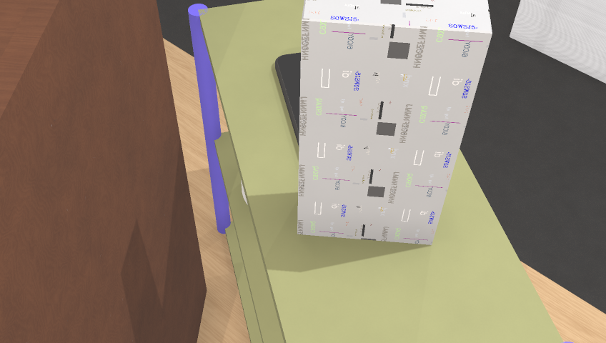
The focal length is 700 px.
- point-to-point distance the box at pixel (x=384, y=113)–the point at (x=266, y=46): 244 millimeters
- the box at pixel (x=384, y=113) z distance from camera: 377 millimeters
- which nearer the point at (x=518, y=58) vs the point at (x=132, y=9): the point at (x=132, y=9)
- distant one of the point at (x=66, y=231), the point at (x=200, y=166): the point at (x=200, y=166)
